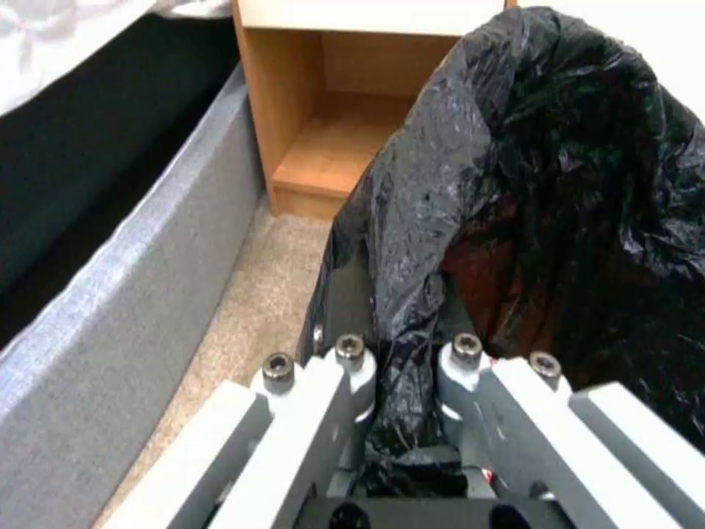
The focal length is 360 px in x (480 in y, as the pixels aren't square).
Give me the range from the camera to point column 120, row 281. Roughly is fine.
I'd say 0.40 metres.
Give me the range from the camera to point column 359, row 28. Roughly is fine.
I'd say 0.48 metres.
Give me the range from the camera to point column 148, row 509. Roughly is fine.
I'd say 0.06 metres.
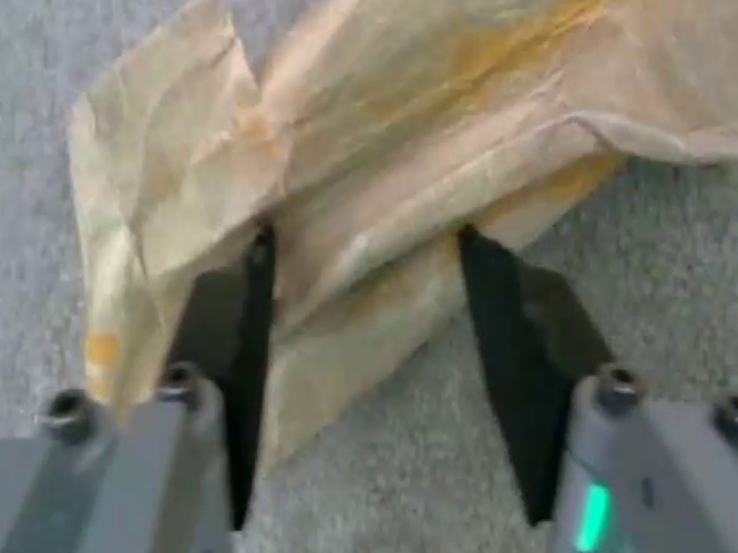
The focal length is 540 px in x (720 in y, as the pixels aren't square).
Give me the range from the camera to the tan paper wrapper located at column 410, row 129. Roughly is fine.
I'd say 0.13 metres.
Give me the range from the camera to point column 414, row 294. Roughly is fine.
I'd say 0.13 metres.
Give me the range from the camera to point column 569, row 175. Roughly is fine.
I'd say 0.13 metres.
